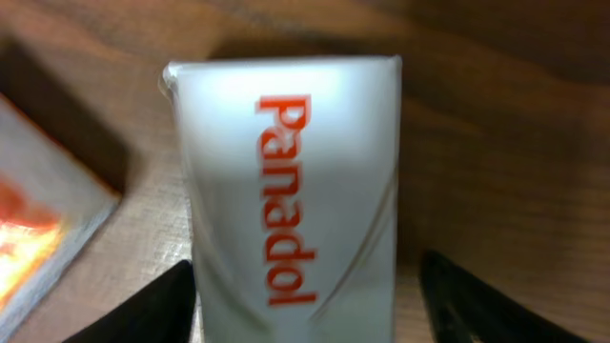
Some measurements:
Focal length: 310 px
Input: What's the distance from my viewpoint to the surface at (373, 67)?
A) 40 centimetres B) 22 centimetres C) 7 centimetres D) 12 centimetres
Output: C)
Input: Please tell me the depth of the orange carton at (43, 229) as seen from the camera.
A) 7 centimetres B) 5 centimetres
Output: A)
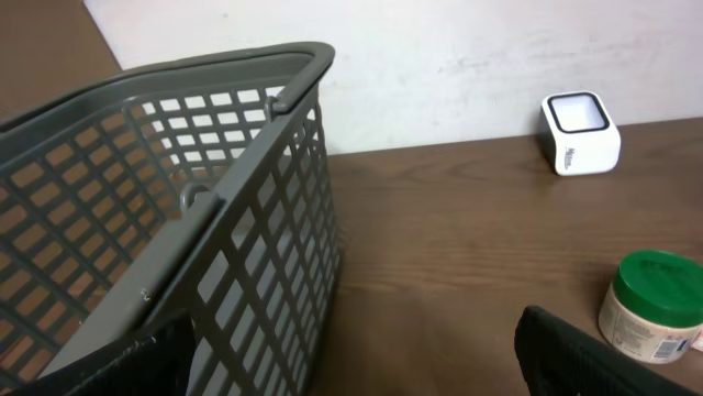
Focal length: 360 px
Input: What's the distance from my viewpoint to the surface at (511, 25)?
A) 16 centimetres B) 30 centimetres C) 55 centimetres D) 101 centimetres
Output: C)
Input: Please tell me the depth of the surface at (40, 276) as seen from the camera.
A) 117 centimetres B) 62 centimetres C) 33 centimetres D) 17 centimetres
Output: C)
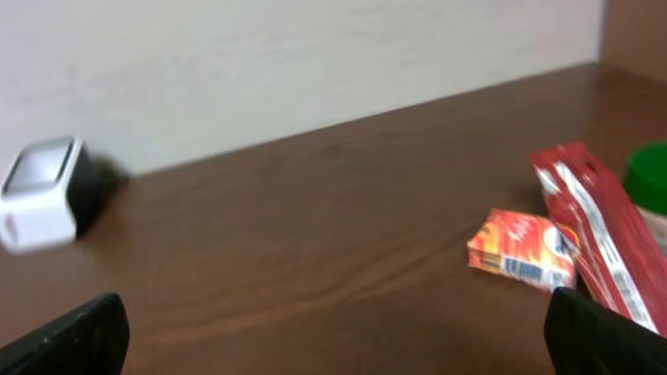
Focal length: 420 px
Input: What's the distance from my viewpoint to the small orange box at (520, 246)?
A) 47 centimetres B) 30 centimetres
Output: B)
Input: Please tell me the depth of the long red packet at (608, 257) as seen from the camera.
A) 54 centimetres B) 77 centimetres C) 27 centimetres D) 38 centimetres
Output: C)
